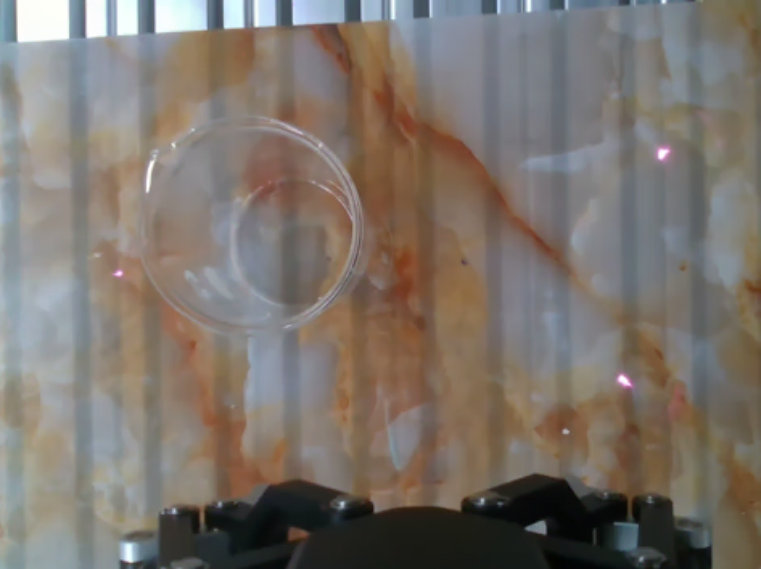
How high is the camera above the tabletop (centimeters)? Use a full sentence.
The lens's height over the tabletop is 42.6 cm.
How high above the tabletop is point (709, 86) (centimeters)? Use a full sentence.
Measured up from the tabletop, point (709, 86) is at 0.0 cm.
